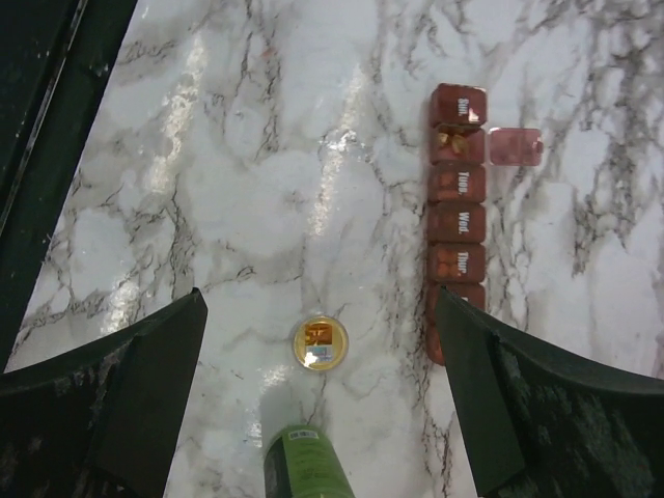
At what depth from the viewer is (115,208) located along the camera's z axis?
265 mm

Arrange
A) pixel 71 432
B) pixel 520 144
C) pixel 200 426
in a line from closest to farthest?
pixel 71 432 < pixel 200 426 < pixel 520 144

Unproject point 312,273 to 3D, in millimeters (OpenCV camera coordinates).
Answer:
(-16, 16, 289)

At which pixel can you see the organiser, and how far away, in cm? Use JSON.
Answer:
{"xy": [457, 222], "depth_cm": 28.7}

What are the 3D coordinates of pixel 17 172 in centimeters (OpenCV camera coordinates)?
(-20.3, -5.0, 25.7)

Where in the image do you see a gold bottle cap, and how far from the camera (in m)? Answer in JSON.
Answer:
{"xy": [320, 343], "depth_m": 0.274}

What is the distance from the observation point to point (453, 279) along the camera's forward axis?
0.940 ft

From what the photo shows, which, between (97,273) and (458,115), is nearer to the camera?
(97,273)

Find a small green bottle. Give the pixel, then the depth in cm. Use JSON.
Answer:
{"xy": [303, 463], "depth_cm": 23.1}

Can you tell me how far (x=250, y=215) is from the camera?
282 mm

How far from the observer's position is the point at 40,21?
259mm

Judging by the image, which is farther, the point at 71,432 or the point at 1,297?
the point at 1,297

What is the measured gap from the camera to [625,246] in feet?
1.13

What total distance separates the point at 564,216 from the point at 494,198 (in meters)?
0.07

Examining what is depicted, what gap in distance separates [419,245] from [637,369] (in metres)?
0.22

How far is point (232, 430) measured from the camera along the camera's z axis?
0.28 meters

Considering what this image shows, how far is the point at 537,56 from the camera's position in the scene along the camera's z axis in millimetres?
330

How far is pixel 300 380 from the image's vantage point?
286 millimetres

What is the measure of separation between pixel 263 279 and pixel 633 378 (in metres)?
0.23

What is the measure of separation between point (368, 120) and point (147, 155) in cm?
15.6
